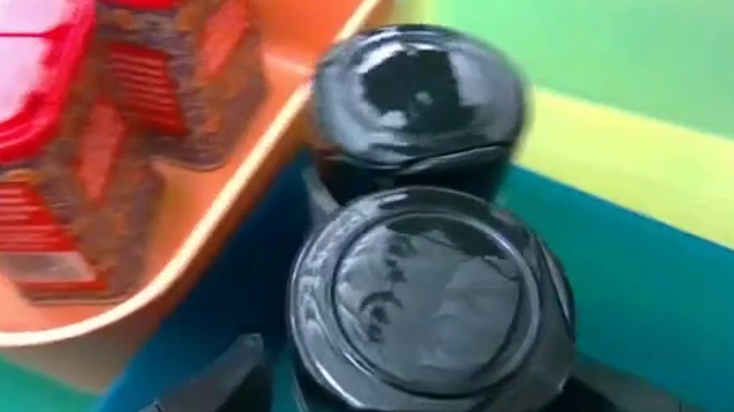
(1) Alignment check: must the teal tray at pixel (731, 321) move left or right in the picture to be in line with the fixed gripper? Return JSON.
Solution: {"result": "left"}
(2) When the black-lidded jar at pixel (426, 321) is the comparison point, does the teal tray at pixel (731, 321) sit farther from the camera or closer to it? Return JSON.
Solution: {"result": "farther"}
(3) Is the teal tray at pixel (731, 321) to the right of the black-lidded jar at pixel (426, 321) or to the left of it, in the image? Return JSON.
Solution: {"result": "right"}
